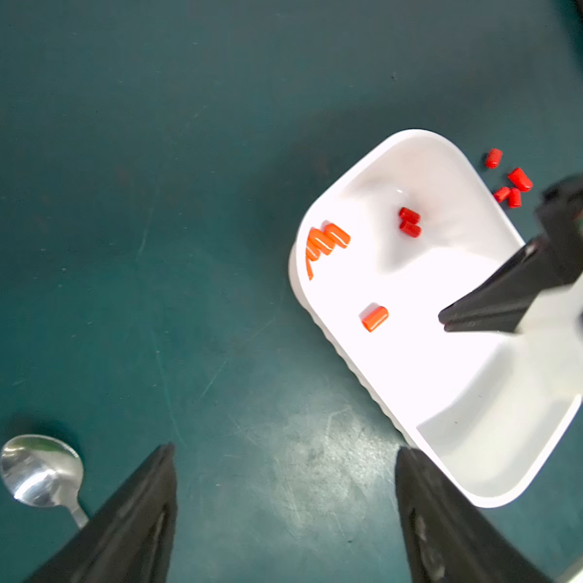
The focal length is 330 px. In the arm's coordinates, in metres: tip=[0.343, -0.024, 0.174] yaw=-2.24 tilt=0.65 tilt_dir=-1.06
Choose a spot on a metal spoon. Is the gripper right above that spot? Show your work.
Metal spoon: at (41, 470)
Spot straight below the gripper: (234, 383)
Error right in the image ≈ -0.121 m
Error up in the image ≈ -0.045 m
Image right, in the arm's axes = (cos(yaw), sin(yaw)) = (cos(-2.24), sin(-2.24)) = (-0.620, -0.784)
Image up, in the arm's axes = (-sin(yaw), cos(yaw)) = (0.784, -0.620)
Move = error right × image right + error up × image up = -0.121 × (-0.620, -0.784) + (-0.045) × (0.784, -0.620) = (0.040, 0.123) m
Target = tip + move = (0.343, -0.024) + (0.040, 0.123) = (0.383, 0.099) m
Distance to move = √(0.040² + 0.123²) = 0.129 m
Lined up (within 0.02 m)? 0.129 ≥ 0.02, so no
